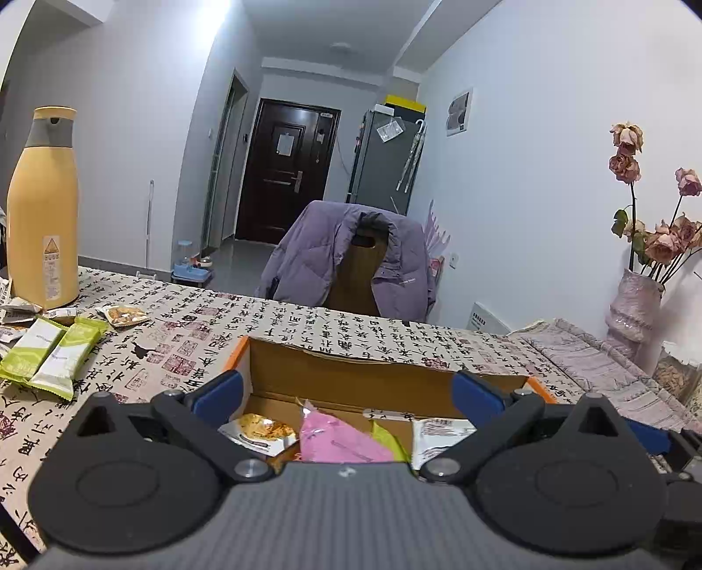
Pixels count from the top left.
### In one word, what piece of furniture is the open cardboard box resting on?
Table

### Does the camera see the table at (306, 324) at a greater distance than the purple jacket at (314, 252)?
no

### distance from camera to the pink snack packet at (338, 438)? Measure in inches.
approx. 7 inches

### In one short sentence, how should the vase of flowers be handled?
Hold the vase steady and upright, and avoid knocking the delicate petals.

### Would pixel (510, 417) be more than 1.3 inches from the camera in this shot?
yes

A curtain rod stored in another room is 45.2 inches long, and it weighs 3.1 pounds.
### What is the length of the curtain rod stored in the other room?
45.2 inches

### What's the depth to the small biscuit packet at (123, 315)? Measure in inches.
approx. 15 inches

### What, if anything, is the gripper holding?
Nothing, it's empty

